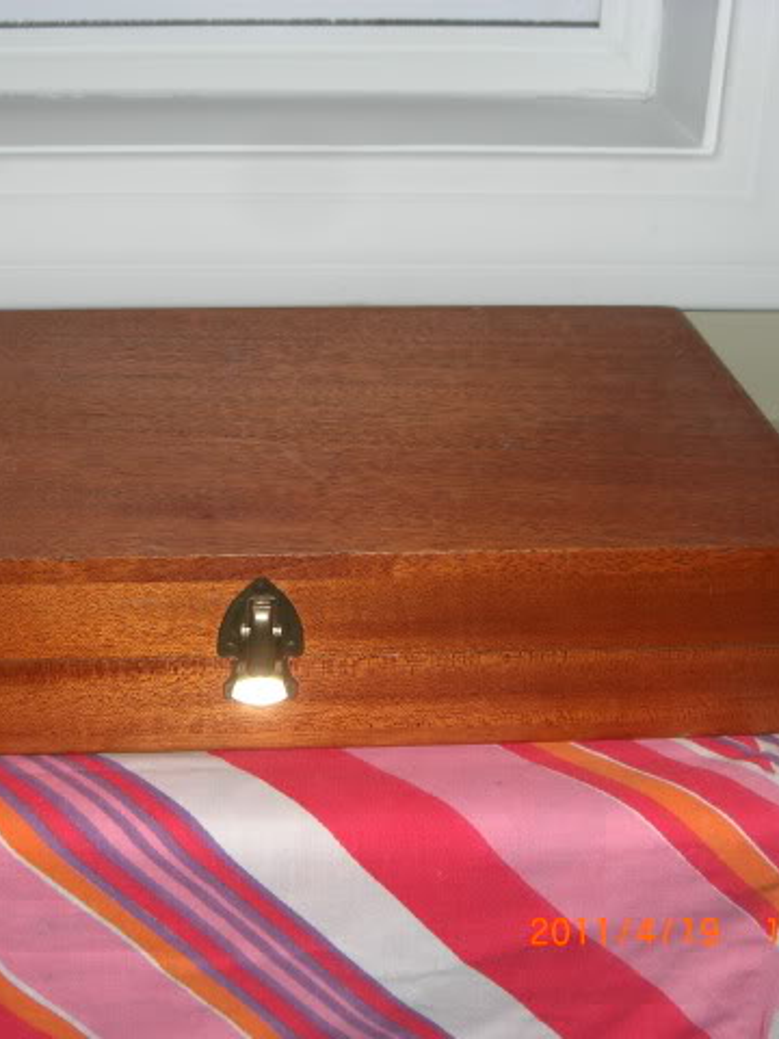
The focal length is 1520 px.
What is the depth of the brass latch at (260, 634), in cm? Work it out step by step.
Opposite edges: (262, 577), (262, 707)
Actual span: about 4.2 cm
Span in pixels = 707 - 577 = 130 px
Depth = focal length * actual span / span in pixels = 1520 * 4.2 / 130 = 49.1 cm
